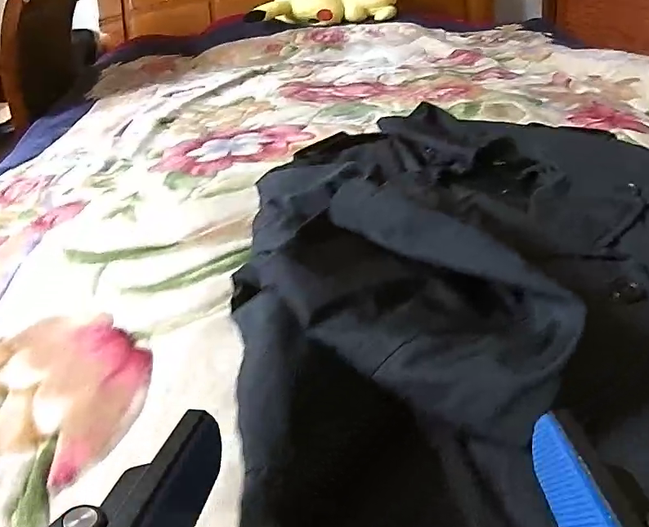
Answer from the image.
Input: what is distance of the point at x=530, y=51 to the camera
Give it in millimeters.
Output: about 1087mm
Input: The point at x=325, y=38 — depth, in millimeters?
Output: about 1340mm
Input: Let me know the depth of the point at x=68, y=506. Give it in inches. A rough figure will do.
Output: about 8in
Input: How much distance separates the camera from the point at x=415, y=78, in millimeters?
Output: about 923mm
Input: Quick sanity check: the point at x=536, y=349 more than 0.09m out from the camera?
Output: yes
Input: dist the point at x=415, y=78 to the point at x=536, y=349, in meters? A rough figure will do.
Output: about 0.84m
